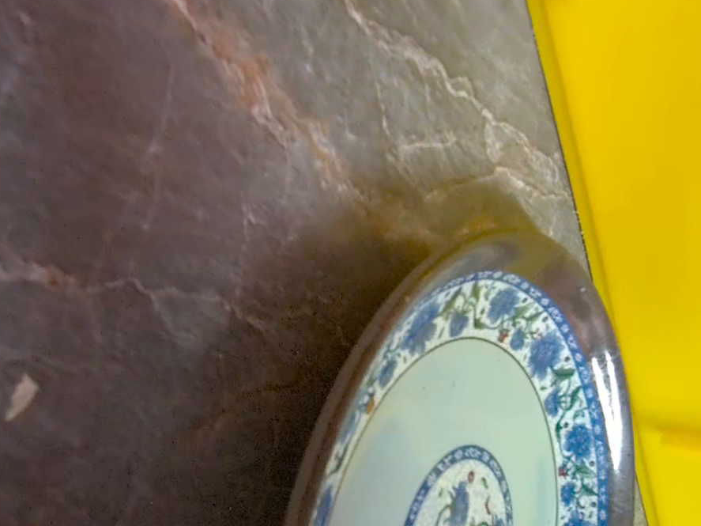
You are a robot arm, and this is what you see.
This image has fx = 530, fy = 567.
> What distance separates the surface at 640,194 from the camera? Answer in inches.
about 6.9 inches
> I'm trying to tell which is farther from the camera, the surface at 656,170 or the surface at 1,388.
the surface at 656,170
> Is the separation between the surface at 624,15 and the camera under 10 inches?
yes
